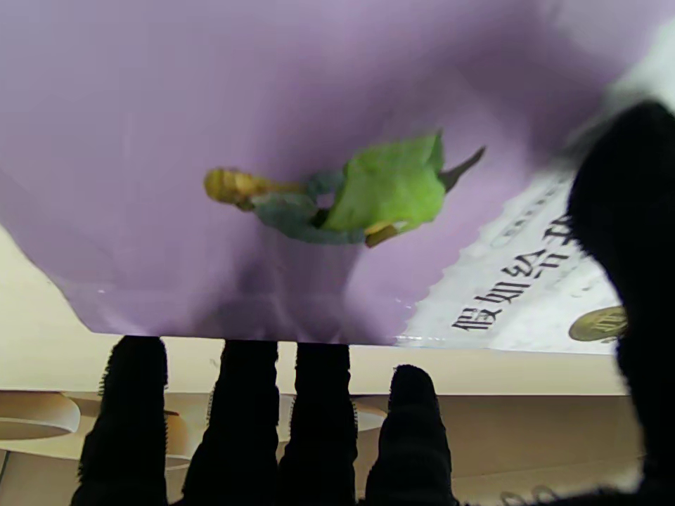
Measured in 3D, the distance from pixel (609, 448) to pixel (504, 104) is 607 mm.
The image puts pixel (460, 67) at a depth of 84 mm.
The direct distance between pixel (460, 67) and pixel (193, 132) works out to 64 mm.
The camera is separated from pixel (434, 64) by 84 mm.
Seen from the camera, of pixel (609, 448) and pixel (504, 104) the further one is pixel (609, 448).
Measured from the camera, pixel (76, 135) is 95 mm away.
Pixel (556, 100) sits 89 mm from the camera.
